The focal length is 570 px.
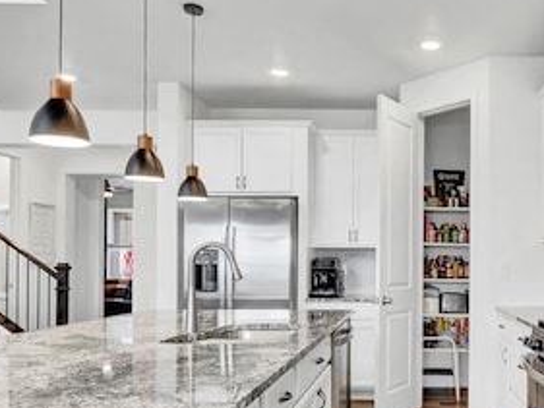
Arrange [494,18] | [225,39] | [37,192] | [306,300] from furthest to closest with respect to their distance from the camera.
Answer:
[37,192], [306,300], [225,39], [494,18]

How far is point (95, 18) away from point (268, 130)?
1.73 metres

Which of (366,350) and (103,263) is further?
(103,263)

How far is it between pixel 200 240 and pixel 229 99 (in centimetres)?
144

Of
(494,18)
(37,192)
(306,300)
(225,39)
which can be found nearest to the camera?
(494,18)

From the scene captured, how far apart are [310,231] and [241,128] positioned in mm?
1128

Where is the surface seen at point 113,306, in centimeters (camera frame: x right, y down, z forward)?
(-249, 174, 1018)

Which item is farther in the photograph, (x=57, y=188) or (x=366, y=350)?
(x=57, y=188)

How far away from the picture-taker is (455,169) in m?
5.45

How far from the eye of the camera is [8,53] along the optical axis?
5.14 m

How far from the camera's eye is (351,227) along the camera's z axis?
5.49m

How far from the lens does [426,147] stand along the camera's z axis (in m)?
5.53

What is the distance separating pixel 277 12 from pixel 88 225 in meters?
6.23

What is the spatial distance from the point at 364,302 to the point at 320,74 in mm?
2009

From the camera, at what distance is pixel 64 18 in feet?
13.9

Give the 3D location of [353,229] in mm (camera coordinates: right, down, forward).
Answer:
(796, 246, 5487)

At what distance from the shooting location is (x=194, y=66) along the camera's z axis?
500 cm

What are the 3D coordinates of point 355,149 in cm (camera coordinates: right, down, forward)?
(82, -51, 555)

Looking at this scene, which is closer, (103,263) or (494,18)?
(494,18)

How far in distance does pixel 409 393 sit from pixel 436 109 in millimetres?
2302

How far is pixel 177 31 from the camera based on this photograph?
4.32m

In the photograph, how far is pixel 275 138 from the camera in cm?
547

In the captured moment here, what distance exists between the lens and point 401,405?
4.19 meters
